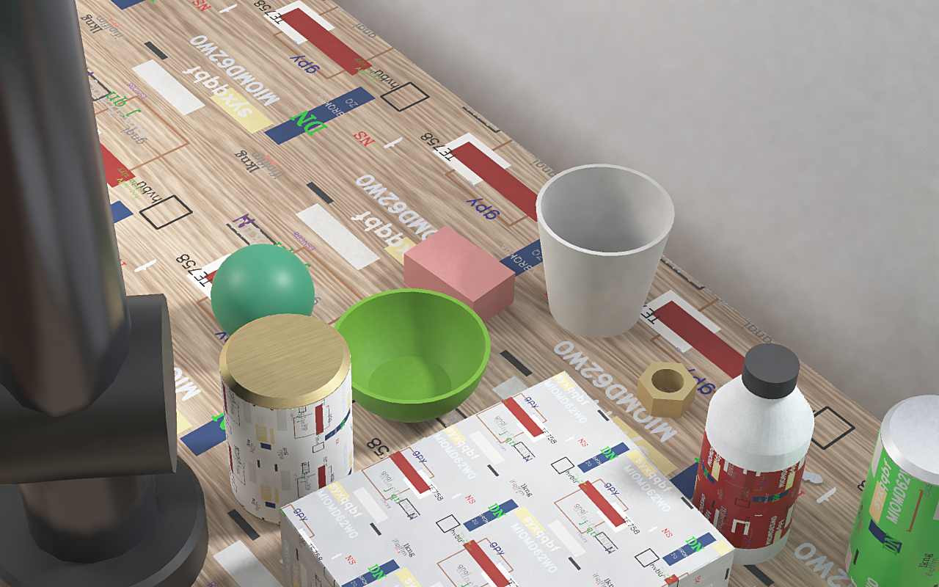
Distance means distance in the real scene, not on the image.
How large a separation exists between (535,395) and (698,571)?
151mm

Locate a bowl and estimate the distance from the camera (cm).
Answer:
[414,353], 117.4 cm

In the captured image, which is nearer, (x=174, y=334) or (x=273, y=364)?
(x=273, y=364)

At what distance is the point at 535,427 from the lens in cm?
105.6

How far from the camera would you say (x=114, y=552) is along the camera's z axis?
39.82 inches

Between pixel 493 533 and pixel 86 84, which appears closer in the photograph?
pixel 86 84

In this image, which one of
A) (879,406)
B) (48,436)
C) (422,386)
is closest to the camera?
(48,436)

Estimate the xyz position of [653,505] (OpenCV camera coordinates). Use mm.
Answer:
(103, 118, 1017)

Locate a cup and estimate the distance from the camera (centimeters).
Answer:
[601, 225], 121.5 centimeters

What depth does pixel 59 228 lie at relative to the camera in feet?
2.670

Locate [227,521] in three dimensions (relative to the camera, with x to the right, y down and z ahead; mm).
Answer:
(-144, 135, 1079)

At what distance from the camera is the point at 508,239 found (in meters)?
1.264

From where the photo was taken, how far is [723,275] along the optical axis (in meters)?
1.418

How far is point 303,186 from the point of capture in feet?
4.259

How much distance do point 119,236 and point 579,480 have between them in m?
0.406

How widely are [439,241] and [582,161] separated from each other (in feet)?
1.025

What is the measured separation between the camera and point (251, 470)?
1048mm

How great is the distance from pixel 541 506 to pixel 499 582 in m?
0.057

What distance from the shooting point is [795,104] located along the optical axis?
126.6 centimetres
